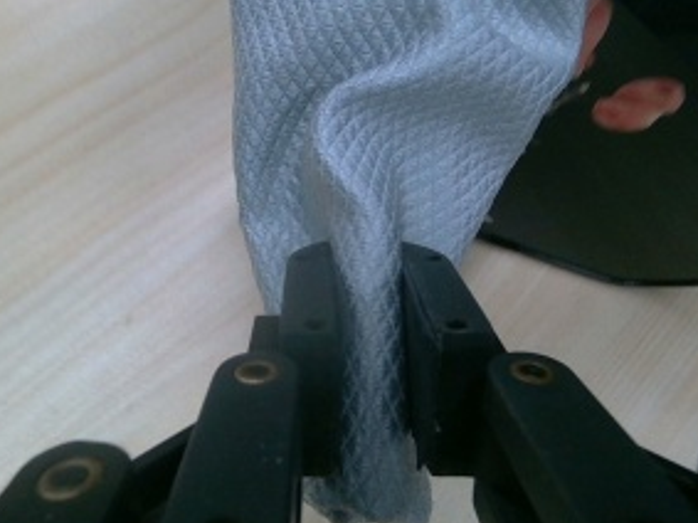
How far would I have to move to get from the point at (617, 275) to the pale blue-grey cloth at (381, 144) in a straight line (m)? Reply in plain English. The Euclidean distance from the point at (617, 275) to the pale blue-grey cloth at (381, 144) measures 0.152 m.
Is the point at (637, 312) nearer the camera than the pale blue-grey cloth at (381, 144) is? No
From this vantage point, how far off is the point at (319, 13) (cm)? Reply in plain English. Along the camera's viewing axis, the point at (319, 13) is 9.6 cm out.
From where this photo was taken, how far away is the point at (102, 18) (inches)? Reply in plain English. The range from the camera to the point at (102, 18) is 7.9 in.
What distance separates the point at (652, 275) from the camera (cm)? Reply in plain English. From the lens, the point at (652, 275) is about 21.2 cm away.
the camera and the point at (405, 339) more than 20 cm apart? No
